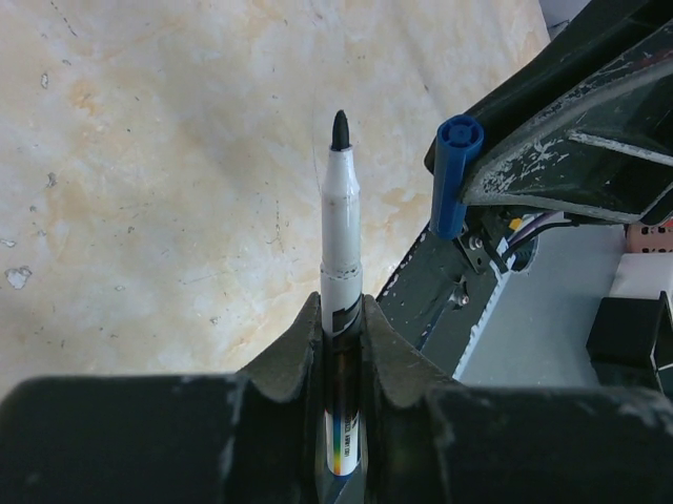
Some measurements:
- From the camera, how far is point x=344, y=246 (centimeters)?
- 8.8 cm.
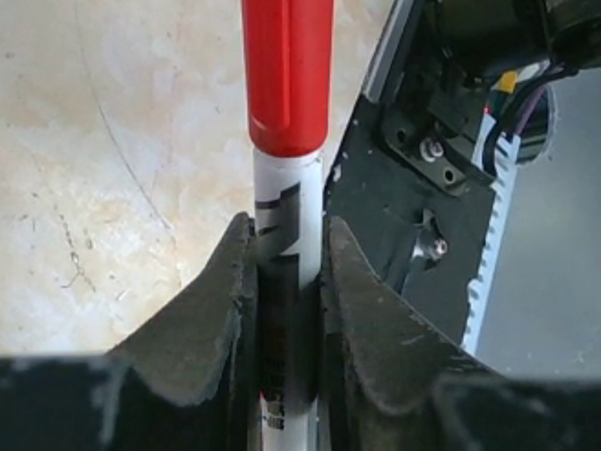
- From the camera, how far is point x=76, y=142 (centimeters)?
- 27.8 cm.
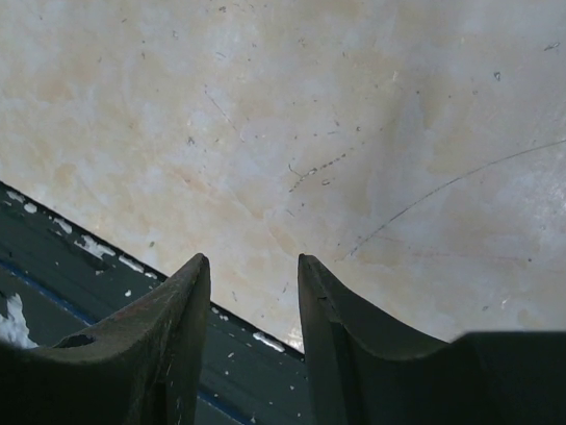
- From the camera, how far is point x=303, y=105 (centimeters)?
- 18.0 cm.
